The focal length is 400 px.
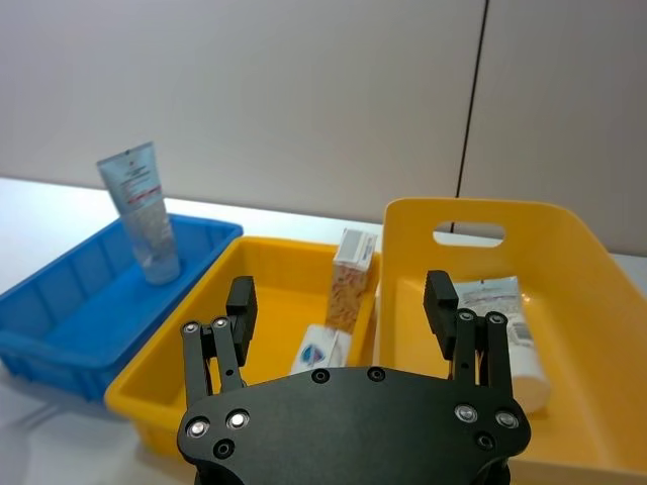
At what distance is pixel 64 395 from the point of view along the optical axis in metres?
0.381

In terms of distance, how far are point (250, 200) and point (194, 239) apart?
176mm

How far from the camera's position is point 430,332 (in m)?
0.426

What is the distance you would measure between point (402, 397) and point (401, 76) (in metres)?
0.460

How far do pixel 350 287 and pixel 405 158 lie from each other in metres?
0.255

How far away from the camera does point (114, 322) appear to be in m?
0.462

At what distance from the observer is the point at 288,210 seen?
66.3 cm

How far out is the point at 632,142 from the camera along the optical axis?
446mm

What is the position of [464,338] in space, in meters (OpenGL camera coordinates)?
(0.052, -0.036, -0.147)

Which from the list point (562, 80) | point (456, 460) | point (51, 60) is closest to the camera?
point (456, 460)

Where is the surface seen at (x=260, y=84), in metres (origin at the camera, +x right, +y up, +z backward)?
(-0.091, 0.219, -0.552)

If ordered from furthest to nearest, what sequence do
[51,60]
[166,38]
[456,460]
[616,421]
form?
[51,60]
[166,38]
[616,421]
[456,460]

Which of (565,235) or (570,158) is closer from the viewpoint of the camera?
(565,235)

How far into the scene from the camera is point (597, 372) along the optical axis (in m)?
0.335

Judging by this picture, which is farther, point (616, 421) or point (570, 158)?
point (570, 158)

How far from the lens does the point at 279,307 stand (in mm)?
460

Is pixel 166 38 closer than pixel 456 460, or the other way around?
pixel 456 460

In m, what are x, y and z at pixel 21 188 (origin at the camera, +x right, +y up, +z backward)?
(-0.605, 0.106, -0.783)

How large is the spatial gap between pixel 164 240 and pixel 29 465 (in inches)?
9.76

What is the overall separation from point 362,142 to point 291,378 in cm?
47.7

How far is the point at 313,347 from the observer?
0.895ft

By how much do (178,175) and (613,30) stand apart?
2.068ft

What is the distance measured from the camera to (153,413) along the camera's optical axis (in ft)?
0.906
